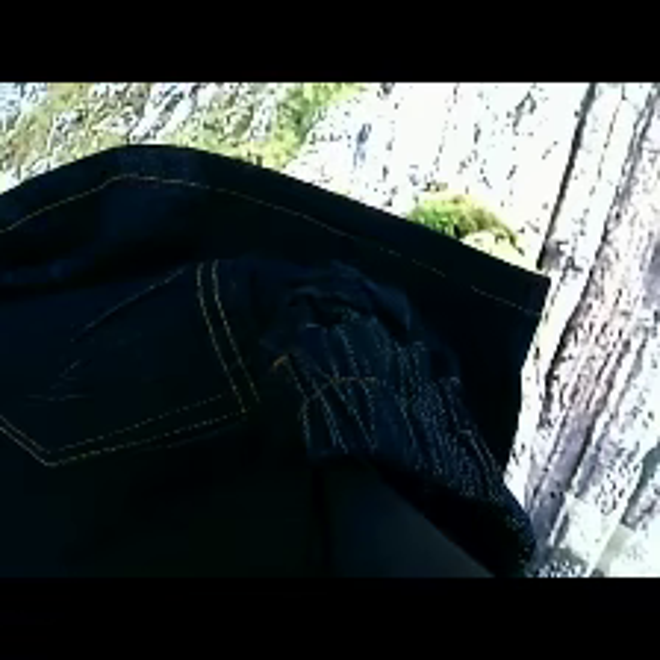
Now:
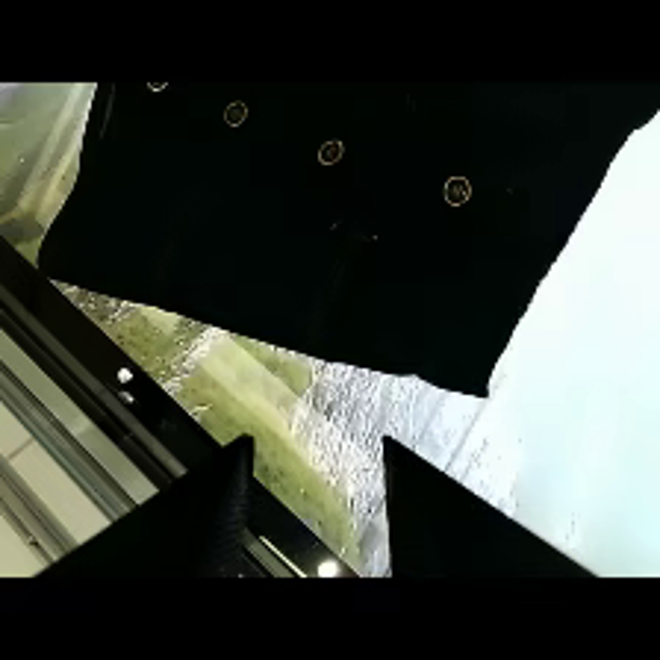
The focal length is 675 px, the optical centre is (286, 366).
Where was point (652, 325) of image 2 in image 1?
out of view
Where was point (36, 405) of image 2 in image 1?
out of view
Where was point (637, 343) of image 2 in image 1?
out of view
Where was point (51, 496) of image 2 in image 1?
out of view
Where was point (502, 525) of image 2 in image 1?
on the gripper
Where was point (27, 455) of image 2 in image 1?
out of view
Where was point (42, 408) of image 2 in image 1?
out of view
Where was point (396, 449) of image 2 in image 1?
on the gripper
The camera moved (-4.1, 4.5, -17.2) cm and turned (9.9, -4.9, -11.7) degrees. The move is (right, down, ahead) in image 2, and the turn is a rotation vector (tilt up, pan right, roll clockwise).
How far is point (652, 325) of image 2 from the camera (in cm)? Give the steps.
Same point in image 1: out of view, so can't triangulate
Estimated depth: about 40.8 cm
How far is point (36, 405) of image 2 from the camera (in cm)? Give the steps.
Same point in image 1: out of view, so can't triangulate
Estimated depth: about 63.0 cm
